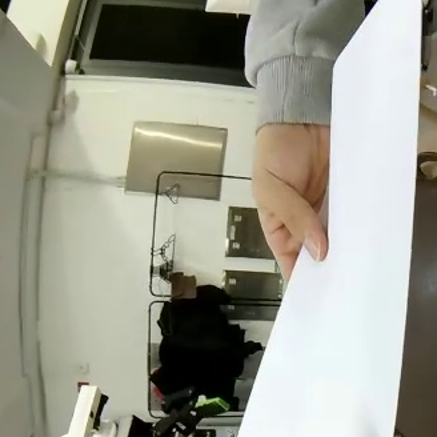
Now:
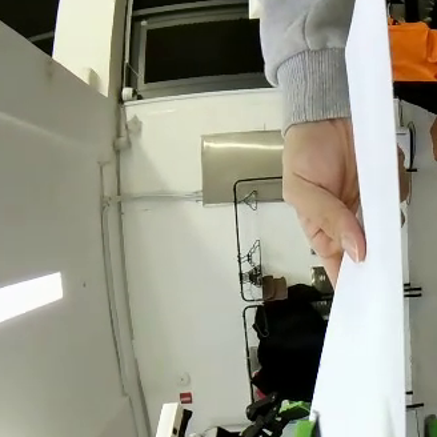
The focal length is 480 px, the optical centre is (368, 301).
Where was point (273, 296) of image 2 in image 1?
[182, 294]
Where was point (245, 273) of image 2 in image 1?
[156, 267]
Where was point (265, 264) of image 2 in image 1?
[178, 260]
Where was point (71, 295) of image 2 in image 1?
out of view
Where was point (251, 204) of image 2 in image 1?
[172, 197]
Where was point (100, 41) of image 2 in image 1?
[55, 9]
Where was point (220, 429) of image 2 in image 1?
[135, 418]
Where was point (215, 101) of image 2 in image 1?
[154, 89]
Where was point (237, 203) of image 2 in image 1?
[159, 194]
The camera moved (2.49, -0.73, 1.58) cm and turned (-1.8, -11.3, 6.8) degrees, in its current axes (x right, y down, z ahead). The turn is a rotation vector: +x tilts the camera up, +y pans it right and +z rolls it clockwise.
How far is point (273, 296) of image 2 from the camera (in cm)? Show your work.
In image 1: (182, 294)
Lens distortion: too large to triangulate
Estimated depth: about 398.6 cm
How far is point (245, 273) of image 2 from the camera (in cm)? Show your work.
In image 1: (156, 267)
Lens distortion: too large to triangulate
Estimated depth: about 392.1 cm
